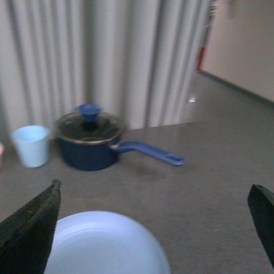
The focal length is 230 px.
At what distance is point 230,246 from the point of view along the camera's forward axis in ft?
1.368

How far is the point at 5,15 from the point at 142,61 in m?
0.343

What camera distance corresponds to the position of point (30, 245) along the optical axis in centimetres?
7.5

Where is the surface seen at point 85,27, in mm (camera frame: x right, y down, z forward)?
(-130, -277, 571)

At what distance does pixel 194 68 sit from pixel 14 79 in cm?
51.8

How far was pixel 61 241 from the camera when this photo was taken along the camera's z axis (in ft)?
1.259

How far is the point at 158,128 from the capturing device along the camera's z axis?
0.830 m

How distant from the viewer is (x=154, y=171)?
60.2 cm

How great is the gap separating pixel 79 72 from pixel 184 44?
1.018 feet

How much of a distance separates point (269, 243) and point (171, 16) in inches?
24.81

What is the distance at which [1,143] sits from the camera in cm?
63.9

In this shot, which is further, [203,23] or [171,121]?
[171,121]

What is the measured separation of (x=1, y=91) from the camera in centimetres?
54.3

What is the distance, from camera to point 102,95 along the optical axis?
2.173 feet

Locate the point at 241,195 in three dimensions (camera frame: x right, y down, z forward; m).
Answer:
(0.251, 0.141, 0.547)

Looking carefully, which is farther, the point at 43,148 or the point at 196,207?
the point at 43,148

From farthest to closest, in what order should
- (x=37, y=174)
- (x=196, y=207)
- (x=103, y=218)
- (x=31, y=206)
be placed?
1. (x=37, y=174)
2. (x=196, y=207)
3. (x=103, y=218)
4. (x=31, y=206)

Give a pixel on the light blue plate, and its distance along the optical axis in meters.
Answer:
[105,242], 0.391 meters
